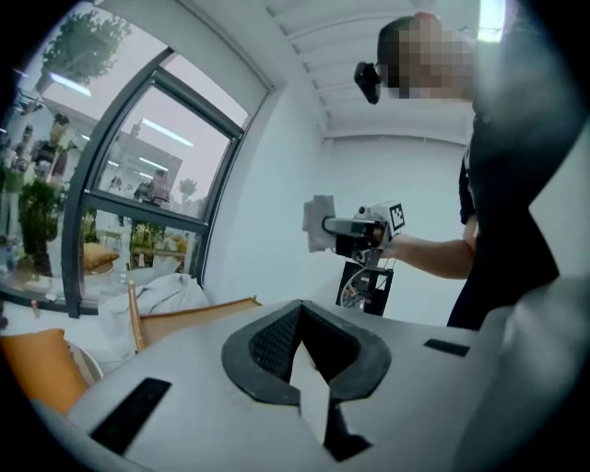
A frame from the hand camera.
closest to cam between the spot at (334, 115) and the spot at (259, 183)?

spot at (259, 183)

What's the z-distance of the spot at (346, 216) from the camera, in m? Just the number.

1.50

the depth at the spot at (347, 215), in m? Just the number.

1.49

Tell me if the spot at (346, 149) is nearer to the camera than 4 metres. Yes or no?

Yes

